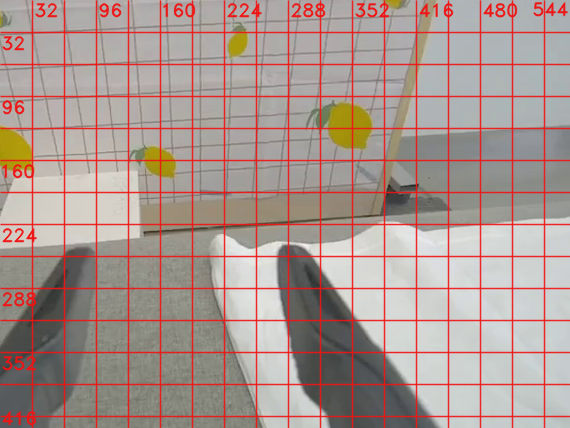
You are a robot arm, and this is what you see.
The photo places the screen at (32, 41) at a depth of 66 cm.
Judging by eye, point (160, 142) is 82 cm from the camera.
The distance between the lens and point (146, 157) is 83 cm.
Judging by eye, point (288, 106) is 85 cm from the camera.
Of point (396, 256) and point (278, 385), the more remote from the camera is point (396, 256).
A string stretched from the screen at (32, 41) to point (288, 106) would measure 43 cm.
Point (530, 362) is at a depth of 28 cm.
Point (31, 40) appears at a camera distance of 66 cm.
